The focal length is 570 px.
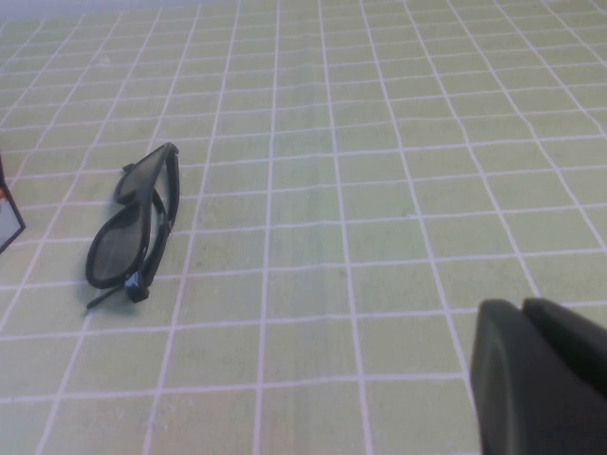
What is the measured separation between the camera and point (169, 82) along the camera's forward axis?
0.556m

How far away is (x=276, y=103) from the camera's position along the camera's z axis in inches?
20.03

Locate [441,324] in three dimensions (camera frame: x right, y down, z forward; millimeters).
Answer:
(74, 45, 307)

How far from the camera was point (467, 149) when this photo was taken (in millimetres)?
432

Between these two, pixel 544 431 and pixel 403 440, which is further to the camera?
pixel 403 440

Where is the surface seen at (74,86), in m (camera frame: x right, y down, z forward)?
(-0.221, -0.149, 0.564)

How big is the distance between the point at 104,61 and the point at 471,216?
1.409ft

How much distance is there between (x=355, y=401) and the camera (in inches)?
10.82

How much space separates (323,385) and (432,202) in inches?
6.36

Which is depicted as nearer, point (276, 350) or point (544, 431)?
point (544, 431)

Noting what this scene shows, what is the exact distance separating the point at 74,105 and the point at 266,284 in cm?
31.1

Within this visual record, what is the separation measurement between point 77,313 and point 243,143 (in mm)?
195

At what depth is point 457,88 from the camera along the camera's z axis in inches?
19.97

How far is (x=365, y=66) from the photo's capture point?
55.2 centimetres

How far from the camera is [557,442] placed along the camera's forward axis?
6.6 centimetres

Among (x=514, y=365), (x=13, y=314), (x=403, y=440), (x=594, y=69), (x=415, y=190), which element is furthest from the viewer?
(x=594, y=69)

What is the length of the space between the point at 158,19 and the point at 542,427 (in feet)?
2.325

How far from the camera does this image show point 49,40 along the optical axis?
664 mm

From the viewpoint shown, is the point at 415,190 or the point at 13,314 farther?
the point at 415,190

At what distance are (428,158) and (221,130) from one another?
6.76 inches

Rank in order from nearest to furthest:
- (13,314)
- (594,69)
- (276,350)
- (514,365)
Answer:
1. (514,365)
2. (276,350)
3. (13,314)
4. (594,69)

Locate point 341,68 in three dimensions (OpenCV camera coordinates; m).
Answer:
(0.039, -0.164, 0.553)

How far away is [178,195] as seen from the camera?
407mm
